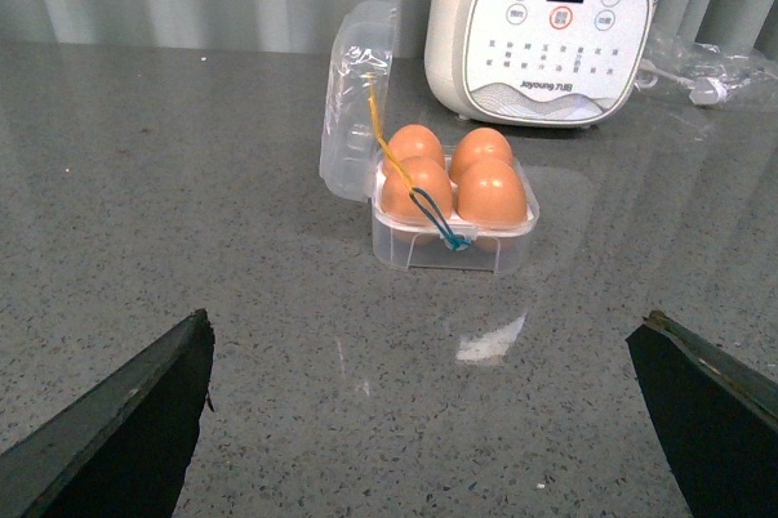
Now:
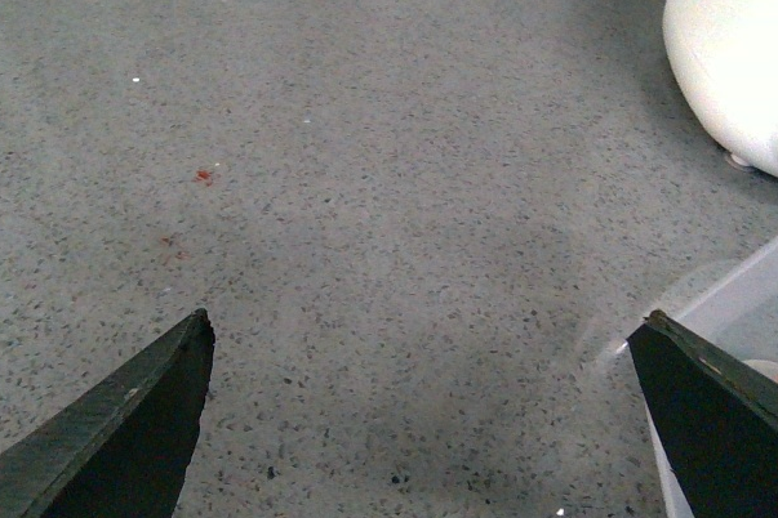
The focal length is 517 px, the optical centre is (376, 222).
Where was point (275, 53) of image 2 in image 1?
[195, 87]
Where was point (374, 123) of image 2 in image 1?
[250, 110]
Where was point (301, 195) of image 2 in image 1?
[201, 135]
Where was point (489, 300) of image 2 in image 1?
[298, 164]
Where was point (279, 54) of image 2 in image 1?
[197, 87]
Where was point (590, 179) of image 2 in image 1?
hidden
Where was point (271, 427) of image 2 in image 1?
[171, 202]
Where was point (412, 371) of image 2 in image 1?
[249, 185]
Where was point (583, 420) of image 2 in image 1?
[335, 196]
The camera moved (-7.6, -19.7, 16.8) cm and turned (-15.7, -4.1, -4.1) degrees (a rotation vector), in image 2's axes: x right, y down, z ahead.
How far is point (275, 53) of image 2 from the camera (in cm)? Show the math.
Same point in image 1: (195, 87)
Lens distortion: small
Corrected for the turn = (195, 87) rotated by (15.7, 4.1, 4.1) degrees = (233, -88)
Parallax in y = -88 − 53 = -141 px
Pixels from centre = -88 − 222 = -310 px
Depth = (focal length × move down − pixels from centre × move ahead) / parallax = (517 × (-19.7) − (-310) × 16.8) / (-141) = (-10184.9 − (-5208)) / (-141) = -4976.9 / (-141) = 35.3 cm
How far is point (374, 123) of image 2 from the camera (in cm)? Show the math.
Same point in image 1: (250, 110)
Lens distortion: small
Corrected for the turn = (250, 110) rotated by (15.7, 4.1, 4.1) degrees = (292, -57)
Parallax in y = -57 − 123 = -180 px
Pixels from centre = -57 − 222 = -279 px
Depth = (focal length × move down − pixels from centre × move ahead) / parallax = (517 × (-19.7) − (-279) × 16.8) / (-180) = (-10184.9 − (-4687.2)) / (-180) = -5497.7 / (-180) = 30.5 cm
